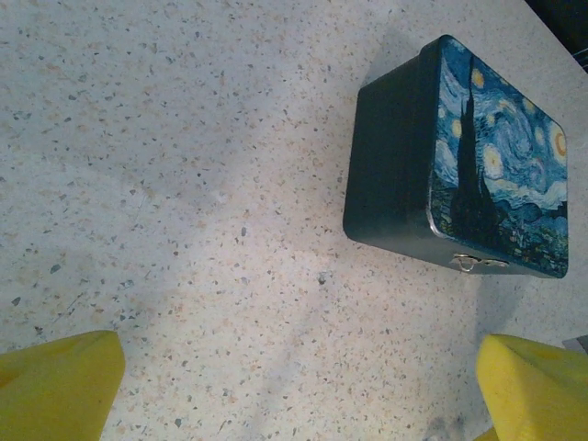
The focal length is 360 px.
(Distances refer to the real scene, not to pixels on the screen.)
Euclidean distance the point at column 469, row 327 to the point at column 19, row 367 - 33.8 cm
range to the point at column 23, row 280 - 15.4 cm
real distance the point at column 23, row 280 to the point at column 15, row 190 - 4.0 cm
d(the point at column 534, row 356, the point at column 65, row 30) - 22.6 cm
nearest pick (the point at column 15, row 190, the point at column 534, row 356) - The point at column 534, row 356
estimated depth of the point at column 469, row 327 - 32.3 cm
depth order the point at column 65, row 30 vs the point at column 19, row 367 - farther - The point at column 65, row 30
the point at column 69, row 384 distance to camera - 7.3 cm
